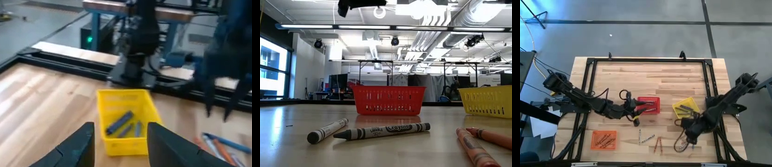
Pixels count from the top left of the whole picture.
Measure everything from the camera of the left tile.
From where the picture was taken, the yellow basket at (x=127, y=121) is about 47.6 cm away.
Lining my fingers up with the yellow basket at (x=127, y=121) takes a sideways move of 4.0 cm right.
